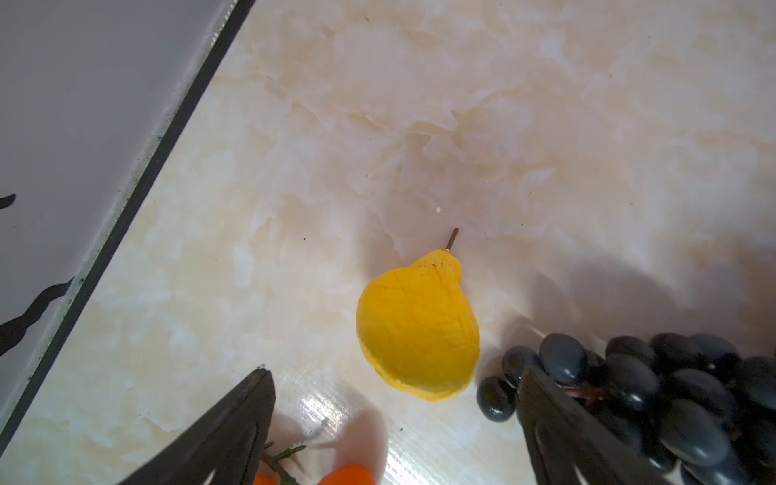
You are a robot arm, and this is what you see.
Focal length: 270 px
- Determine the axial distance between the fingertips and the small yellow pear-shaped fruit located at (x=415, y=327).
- 1.1 centimetres
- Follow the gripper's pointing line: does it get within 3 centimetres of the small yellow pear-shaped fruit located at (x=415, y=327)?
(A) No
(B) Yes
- B
